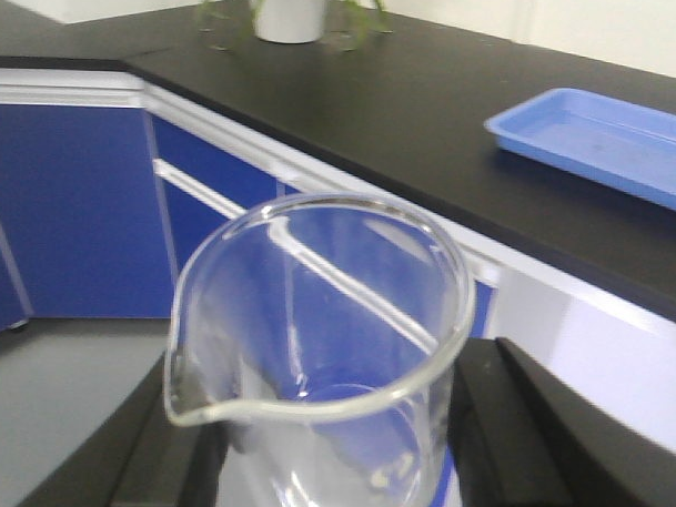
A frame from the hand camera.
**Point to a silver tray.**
I can't find the silver tray in this picture.

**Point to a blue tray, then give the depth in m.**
(x=606, y=140), 0.793 meters

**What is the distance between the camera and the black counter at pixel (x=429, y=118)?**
0.841 meters

